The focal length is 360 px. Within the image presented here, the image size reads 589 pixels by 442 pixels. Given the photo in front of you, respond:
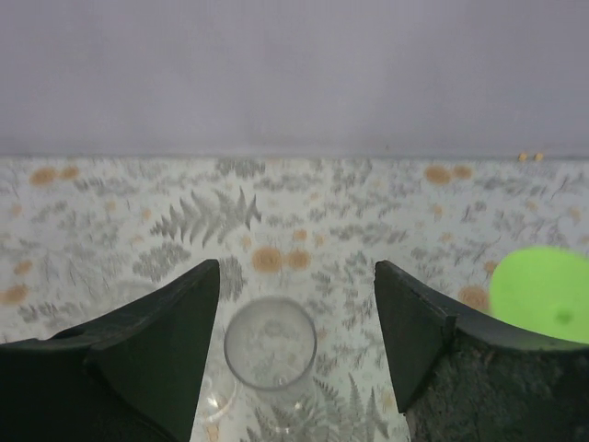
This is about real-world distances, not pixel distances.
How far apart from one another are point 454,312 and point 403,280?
0.091ft

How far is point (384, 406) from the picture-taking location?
0.375 m

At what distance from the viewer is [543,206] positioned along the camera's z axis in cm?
51.6

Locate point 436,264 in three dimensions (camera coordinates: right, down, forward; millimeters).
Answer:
(180, 51, 467)

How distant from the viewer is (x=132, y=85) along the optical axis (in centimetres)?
48.8

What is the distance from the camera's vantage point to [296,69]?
46.8 centimetres

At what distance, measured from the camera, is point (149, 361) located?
83mm

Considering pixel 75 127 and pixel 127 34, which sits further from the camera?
pixel 75 127

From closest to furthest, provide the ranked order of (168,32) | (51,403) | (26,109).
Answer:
(51,403) → (168,32) → (26,109)

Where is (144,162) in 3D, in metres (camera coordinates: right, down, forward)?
(-0.246, -0.100, 0.573)

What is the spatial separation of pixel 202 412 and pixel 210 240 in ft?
0.691

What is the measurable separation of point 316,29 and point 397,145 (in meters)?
0.231

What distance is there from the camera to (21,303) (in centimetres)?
44.2

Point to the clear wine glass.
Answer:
(271, 344)

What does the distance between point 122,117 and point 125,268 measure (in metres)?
0.231

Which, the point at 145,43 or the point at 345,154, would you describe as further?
the point at 345,154

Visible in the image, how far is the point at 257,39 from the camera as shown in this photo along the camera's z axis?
17.09 inches

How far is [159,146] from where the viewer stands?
1.913ft
